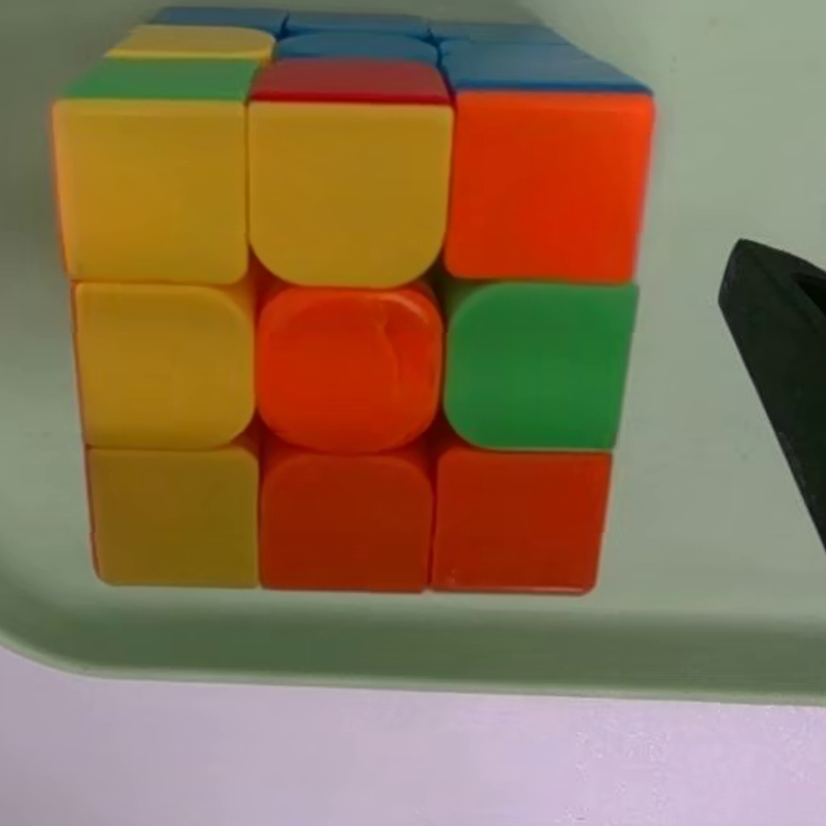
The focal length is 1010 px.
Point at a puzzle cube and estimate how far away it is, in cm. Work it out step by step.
Location: (347, 358)
Edges: (256, 368), (441, 368)
Size in the image = 441 - 256 = 185 px
Actual size ≈ 1.8 cm
Depth = focal length · actual size / size in the image = 1010 · 1.8 / 185 = 9.8 cm
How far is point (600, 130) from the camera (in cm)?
9.1
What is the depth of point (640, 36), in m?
0.142
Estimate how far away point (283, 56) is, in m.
0.108
